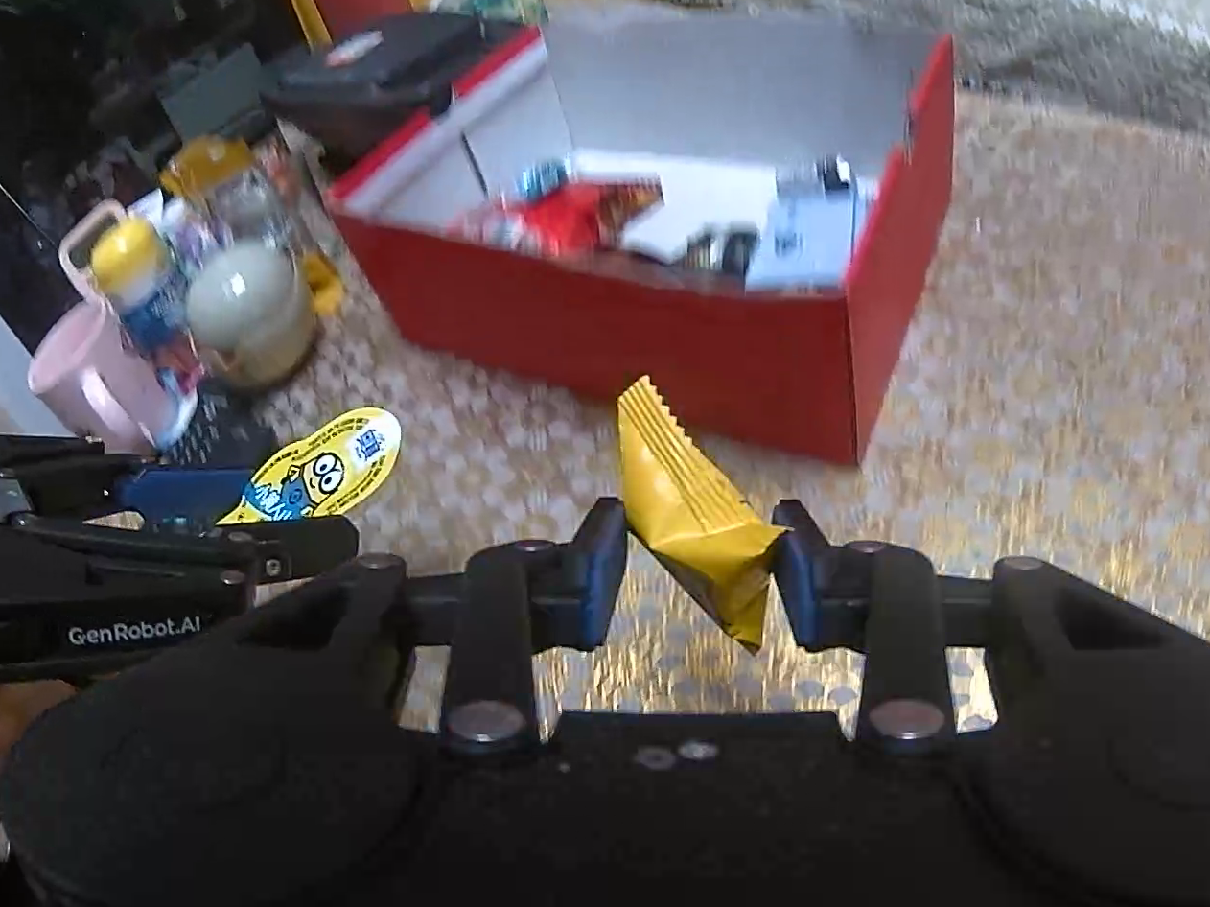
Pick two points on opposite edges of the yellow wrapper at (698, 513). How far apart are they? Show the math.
Real span ~ 2.0 cm
Opposite edges: (653, 554), (730, 485)
Apparent span = sqrt((730 - 653)**2 + (554 - 485)**2) = 103 px
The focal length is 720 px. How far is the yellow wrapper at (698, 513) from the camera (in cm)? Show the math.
Depth = focal length * real span / apparent span = 720 * 2.0 / 103 = 14.0 cm
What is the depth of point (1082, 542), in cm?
25.0
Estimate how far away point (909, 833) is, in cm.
4.4
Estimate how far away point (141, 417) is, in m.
0.355
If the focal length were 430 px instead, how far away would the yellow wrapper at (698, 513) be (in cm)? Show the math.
Depth = focal length * real span / apparent span = 430 * 2.0 / 103 = 8.3 cm
